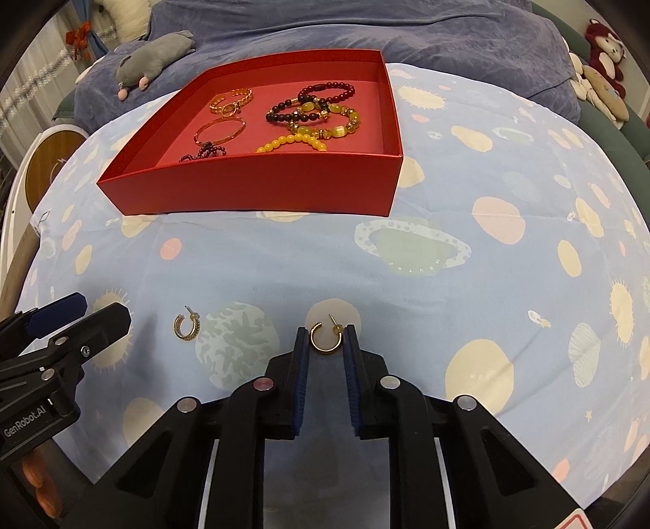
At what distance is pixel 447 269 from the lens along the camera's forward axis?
138 millimetres

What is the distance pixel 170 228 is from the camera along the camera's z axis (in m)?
0.17

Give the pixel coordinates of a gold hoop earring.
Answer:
[326,337]

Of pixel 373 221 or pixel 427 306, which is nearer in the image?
pixel 427 306

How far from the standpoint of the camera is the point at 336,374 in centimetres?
11.8

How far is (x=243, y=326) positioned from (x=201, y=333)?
0.03m

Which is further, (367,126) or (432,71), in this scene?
(432,71)

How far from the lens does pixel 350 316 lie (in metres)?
0.13

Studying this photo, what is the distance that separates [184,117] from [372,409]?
1.135ft

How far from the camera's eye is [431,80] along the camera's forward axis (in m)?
0.27

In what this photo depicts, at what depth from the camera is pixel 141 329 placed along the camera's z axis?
5.27 inches

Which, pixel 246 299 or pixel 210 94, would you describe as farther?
pixel 210 94

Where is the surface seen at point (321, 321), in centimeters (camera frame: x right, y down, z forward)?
(-0.3, 2.5, 13.1)

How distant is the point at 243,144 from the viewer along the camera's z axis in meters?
0.20

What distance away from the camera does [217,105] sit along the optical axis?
25.9 cm

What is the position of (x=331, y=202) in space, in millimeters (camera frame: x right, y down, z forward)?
(3, -43, 149)

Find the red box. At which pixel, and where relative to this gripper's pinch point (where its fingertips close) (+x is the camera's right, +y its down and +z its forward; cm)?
(260, 185), offset (-4.1, -8.9, 1.2)

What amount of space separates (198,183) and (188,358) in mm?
108

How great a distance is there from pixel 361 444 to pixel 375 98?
1.011ft
